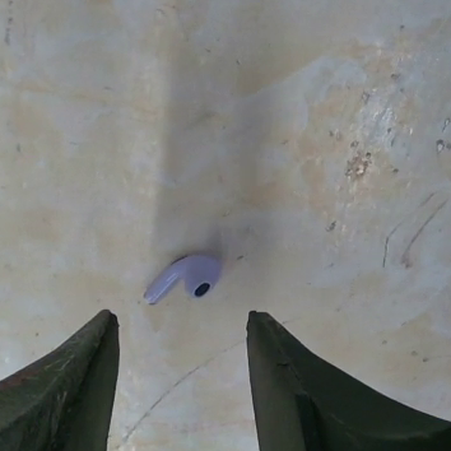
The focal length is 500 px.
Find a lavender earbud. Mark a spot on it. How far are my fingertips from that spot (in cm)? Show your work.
Where the fingertips would meet: at (186, 319), depth ~ 14.9 cm
Lavender earbud: at (200, 272), depth ~ 17.9 cm
Ahead = object depth - fingertip depth = 17.9 - 14.9 = 3.0 cm
Right of the fingertips ~ 0.4 cm
Down from the fingertips ~ -1.3 cm
Total distance = sqrt(ahead**2 + right**2 + down**2) = sqrt(3.0**2 + 0.4**2 + (-1.3)**2) = 3.3 cm
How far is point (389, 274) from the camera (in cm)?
17.9
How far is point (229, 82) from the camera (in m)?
0.156
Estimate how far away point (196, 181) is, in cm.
17.1
